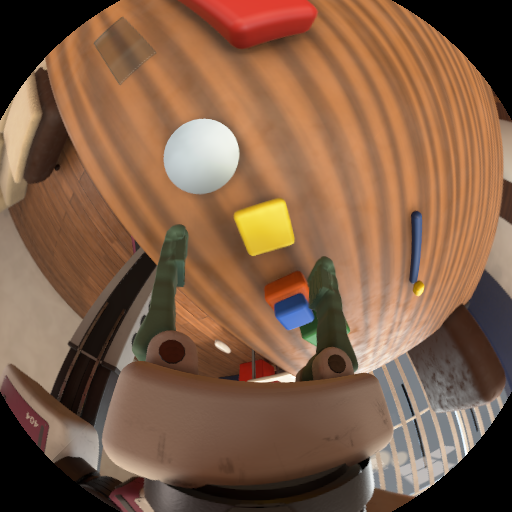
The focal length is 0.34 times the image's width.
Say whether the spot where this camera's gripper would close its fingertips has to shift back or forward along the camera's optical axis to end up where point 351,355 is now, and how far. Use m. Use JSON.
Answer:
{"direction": "back", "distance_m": 0.071}

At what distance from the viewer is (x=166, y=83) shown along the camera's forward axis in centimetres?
8.8

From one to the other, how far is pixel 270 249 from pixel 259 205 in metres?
0.046

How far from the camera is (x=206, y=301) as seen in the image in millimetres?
226

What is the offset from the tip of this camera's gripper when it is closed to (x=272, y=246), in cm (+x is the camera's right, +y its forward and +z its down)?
(1.9, 3.4, -0.9)

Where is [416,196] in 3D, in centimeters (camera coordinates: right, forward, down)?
(20.7, 14.8, -7.7)

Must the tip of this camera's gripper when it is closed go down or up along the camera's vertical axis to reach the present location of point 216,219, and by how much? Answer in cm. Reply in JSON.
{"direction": "up", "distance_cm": 3.6}

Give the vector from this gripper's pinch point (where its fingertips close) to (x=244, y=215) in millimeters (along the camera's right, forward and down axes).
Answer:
(-8, 17, -36)

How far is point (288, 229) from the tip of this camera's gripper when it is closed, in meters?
0.048

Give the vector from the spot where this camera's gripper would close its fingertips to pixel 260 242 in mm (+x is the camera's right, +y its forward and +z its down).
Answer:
(7, 31, -13)

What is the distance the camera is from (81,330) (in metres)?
0.317

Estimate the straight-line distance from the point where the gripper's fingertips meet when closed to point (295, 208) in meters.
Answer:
0.066

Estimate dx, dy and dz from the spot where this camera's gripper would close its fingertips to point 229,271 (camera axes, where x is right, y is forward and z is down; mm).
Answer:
(-28, 64, 18)

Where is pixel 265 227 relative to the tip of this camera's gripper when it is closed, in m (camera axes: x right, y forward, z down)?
(0.011, 0.023, -0.026)

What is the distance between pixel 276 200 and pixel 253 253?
57 mm

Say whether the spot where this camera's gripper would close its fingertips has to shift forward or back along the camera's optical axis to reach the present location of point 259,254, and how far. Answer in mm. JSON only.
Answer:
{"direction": "forward", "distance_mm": 53}

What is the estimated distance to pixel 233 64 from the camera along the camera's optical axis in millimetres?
84

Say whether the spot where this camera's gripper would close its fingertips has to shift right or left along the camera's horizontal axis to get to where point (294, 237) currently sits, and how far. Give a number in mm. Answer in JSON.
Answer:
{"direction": "right", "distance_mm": 41}

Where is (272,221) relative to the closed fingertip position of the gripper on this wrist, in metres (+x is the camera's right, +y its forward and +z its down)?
(0.017, 0.020, -0.031)

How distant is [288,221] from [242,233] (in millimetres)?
44
